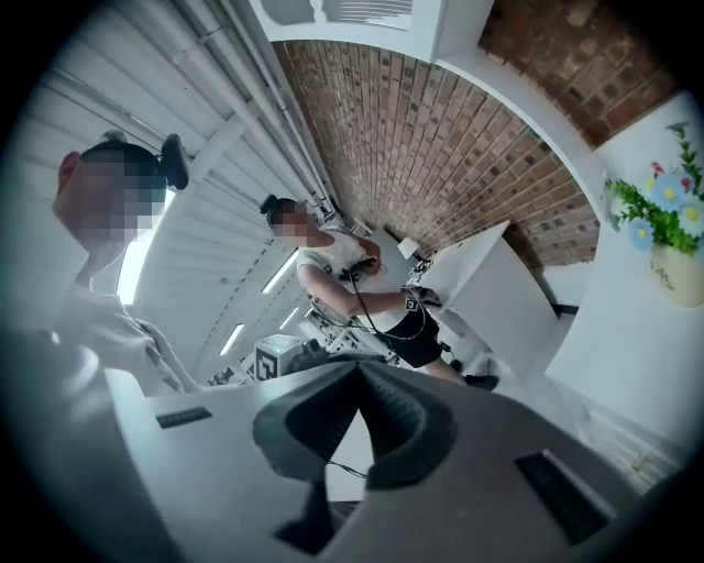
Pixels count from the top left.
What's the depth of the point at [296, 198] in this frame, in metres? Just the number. 2.566
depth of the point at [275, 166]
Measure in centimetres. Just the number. 176.2
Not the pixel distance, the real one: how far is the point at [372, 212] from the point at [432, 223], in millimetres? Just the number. 1099
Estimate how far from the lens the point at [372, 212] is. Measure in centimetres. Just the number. 222.8
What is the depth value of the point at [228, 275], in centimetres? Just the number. 244.7
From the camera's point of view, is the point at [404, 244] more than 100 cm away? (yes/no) Yes
